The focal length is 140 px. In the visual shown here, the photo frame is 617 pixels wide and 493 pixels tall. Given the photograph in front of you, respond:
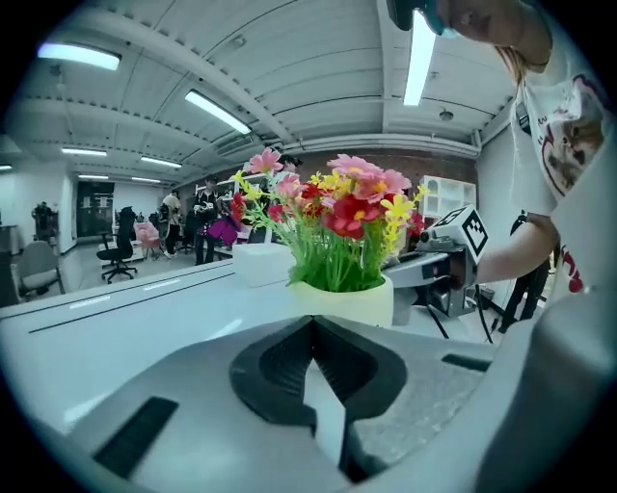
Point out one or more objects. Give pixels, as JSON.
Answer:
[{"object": "flower pot", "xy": [352, 301]}]

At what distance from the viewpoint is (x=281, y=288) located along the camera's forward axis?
0.969ft

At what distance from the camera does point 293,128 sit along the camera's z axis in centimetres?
260.1

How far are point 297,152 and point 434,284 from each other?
3449 mm

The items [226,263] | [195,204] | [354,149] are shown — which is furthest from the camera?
[354,149]

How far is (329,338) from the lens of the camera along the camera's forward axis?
79mm

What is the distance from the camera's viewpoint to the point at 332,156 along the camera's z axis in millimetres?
2812

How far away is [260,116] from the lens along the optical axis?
1954 millimetres

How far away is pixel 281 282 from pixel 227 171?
16.069 feet

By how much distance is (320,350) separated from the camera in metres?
0.08

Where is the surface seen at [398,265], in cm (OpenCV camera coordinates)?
(12.3, 3.0, 18.4)

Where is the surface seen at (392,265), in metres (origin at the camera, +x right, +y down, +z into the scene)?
(0.115, 0.030, 0.187)

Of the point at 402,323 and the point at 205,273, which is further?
the point at 205,273

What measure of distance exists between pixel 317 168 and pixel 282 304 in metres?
3.24

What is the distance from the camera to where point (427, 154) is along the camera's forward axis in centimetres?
213.4

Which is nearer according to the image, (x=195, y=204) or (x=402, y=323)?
(x=402, y=323)

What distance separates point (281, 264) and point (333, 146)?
309.8 cm

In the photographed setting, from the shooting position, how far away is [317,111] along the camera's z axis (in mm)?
2040
